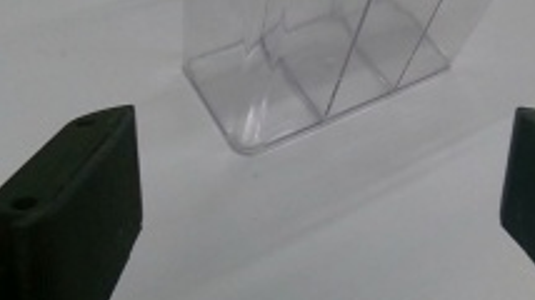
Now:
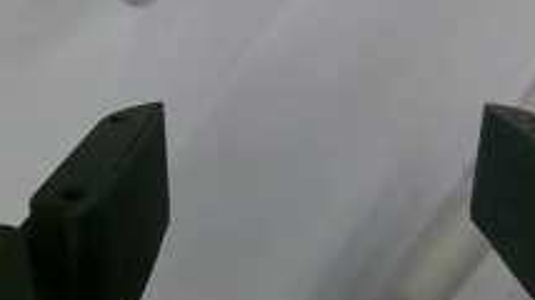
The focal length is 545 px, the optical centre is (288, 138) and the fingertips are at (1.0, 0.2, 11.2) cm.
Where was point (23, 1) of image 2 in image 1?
[143, 98]
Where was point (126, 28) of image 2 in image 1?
[219, 165]
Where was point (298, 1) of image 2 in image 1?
[364, 214]
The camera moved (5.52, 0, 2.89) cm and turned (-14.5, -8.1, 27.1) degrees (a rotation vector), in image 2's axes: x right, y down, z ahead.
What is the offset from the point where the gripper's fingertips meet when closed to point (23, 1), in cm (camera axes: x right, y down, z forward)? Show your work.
Same point in image 1: (143, 98)
Lens distortion: small
Corrected for the turn = (143, 98) rotated by (14.5, 8.1, -27.1) degrees = (182, 17)
Parallax in x = 182 - 23 = 159 px
Pixels from centre = 182 - 288 = -106 px
Depth = (focal length * move right - pixels from centre * move ahead) / parallax = (545 * 5.52 - (-106) * 2.89) / 159 = (3008.4 - (-306.34)) / 159 = 3314.74 / 159 = 20.8 cm
Right of the camera = (x - centre x) * depth / focal length = (23 - 288) * 20.8 / 545 = -10.1 cm
Down from the camera = (y - centre y) * depth / focal length = (1 - 138) * 20.8 / 545 = -5.2 cm
Offset = (right, down, depth) - fingertips = (-10.1, -5.2, 20.8) - (1.0, 0.2, 11.2) = (-11.1, -5.4, 9.6) cm
Would closing now pinch that exact spot? no
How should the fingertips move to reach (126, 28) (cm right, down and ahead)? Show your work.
Same point in image 1: (219, 165)
Lens distortion: small
Corrected for the turn = (219, 165) rotated by (14.5, 8.1, -27.1) degrees = (281, 42)
Parallax in x = 281 - 126 = 155 px
Pixels from centre = 281 - 288 = -7 px
Depth = (focal length * move right - pixels from centre * move ahead) / parallax = (545 * 5.52 - (-7) * 2.89) / 155 = (3008.4 - (-20.23)) / 155 = 3028.63 / 155 = 19.5 cm
Right of the camera = (x - centre x) * depth / focal length = (126 - 288) * 19.5 / 545 = -5.8 cm
Down from the camera = (y - centre y) * depth / focal length = (28 - 138) * 19.5 / 545 = -3.9 cm
Offset = (right, down, depth) - fingertips = (-5.8, -3.9, 19.5) - (1.0, 0.2, 11.2) = (-6.8, -4.1, 8.3) cm
Would closing now pinch that exact spot? no
